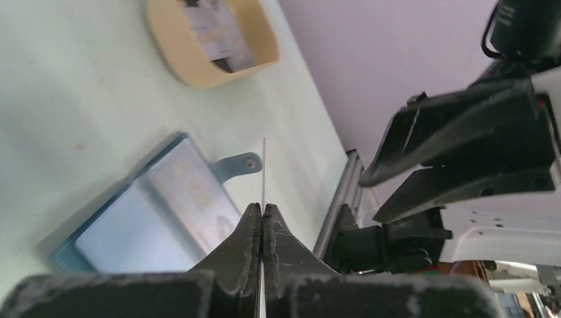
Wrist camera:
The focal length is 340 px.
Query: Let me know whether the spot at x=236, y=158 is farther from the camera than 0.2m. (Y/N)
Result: Y
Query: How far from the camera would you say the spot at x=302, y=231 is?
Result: Close to 0.454m.
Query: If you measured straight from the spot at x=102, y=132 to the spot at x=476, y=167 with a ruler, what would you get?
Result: Around 0.277m, point to point.
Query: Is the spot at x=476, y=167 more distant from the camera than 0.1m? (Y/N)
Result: Y
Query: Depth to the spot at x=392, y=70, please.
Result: That's 0.701m.
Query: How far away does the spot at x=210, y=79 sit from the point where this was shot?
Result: 0.317m, roughly.
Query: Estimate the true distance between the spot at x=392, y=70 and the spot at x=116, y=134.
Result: Roughly 0.591m.
